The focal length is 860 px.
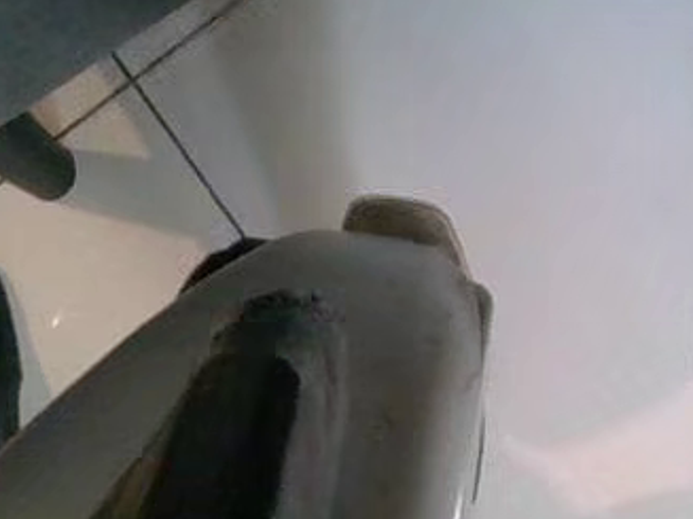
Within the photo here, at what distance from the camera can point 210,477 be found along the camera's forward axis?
6.6 cm

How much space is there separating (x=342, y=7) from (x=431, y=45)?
62mm

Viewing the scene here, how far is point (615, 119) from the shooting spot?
1.758ft

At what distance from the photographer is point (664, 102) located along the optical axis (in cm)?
53.1

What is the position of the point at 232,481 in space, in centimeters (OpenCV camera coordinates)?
(-0.9, 1.7, 6.6)

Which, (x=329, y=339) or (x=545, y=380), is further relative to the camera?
(x=545, y=380)

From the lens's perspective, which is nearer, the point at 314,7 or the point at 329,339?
the point at 329,339

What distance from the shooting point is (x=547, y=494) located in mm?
557

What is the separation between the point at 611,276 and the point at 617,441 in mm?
109

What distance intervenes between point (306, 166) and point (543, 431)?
233 millimetres

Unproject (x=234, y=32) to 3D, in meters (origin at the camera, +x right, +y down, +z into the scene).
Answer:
(-0.072, -0.146, 0.565)

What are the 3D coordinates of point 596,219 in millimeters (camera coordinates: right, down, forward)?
(160, -25, 538)

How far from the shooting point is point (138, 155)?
0.580 metres

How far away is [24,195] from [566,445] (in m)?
0.397

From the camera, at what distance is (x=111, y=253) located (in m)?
0.583

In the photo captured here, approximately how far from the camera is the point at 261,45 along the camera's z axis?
56.3 centimetres

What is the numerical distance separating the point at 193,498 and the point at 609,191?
1.671 feet

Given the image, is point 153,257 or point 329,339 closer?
point 329,339

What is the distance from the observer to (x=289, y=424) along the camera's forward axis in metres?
0.073

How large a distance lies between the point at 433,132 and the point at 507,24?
83mm

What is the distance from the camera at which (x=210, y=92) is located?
0.569m
